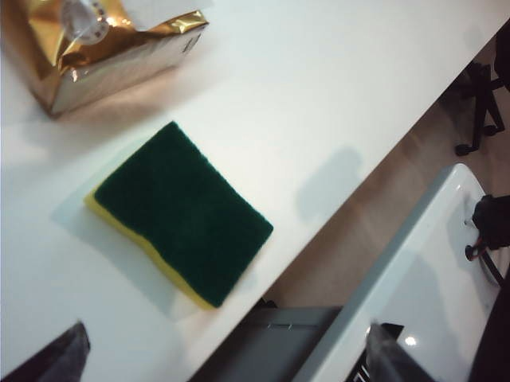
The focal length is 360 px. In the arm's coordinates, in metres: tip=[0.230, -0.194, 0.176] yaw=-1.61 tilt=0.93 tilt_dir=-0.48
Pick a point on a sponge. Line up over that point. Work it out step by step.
Sponge: at (167, 199)
Going straight down, the gripper lands at: (119, 316)
Error right in the image ≈ 0.012 m
Error up in the image ≈ 0.068 m
Image right, in the arm's axes = (cos(yaw), sin(yaw)) = (cos(-1.61), sin(-1.61)) = (-0.039, -0.999)
Image up, in the arm's axes = (-sin(yaw), cos(yaw)) = (0.999, -0.039)
Move = error right × image right + error up × image up = 0.012 × (-0.039, -0.999) + 0.068 × (0.999, -0.039) = (0.067, -0.015) m
Goal = tip + move = (0.230, -0.194) + (0.067, -0.015) = (0.297, -0.209) m
Distance to move = √(0.067² + (-0.015)²) = 0.069 m
Lined up already (within 0.02 m)? 0.069 ≥ 0.02, so no
